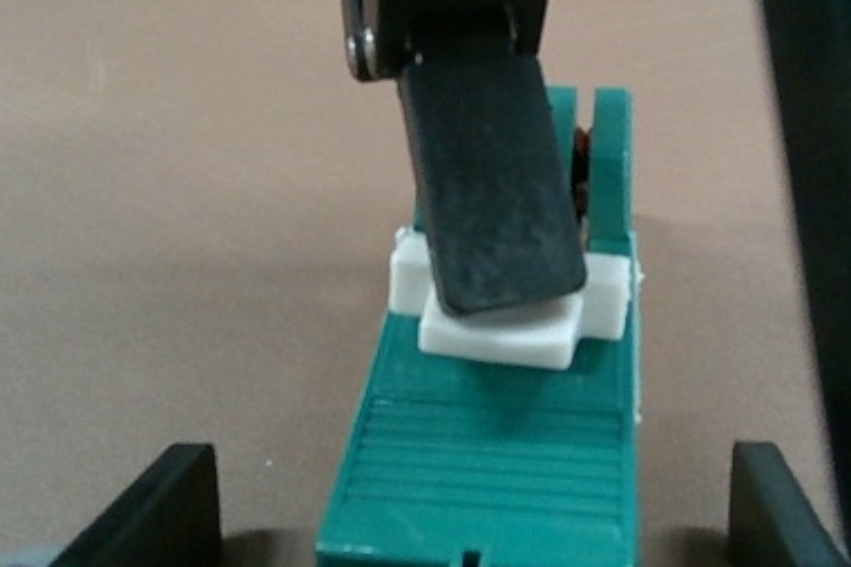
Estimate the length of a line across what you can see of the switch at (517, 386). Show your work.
True span: about 4.3 cm
Endpoints: (364, 385), (638, 387)
Span in the image = sqrt((638 - 364)^2 + (387 - 385)^2) = 274 px
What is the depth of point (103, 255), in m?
0.21
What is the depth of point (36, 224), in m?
0.22
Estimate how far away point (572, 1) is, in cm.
34.7
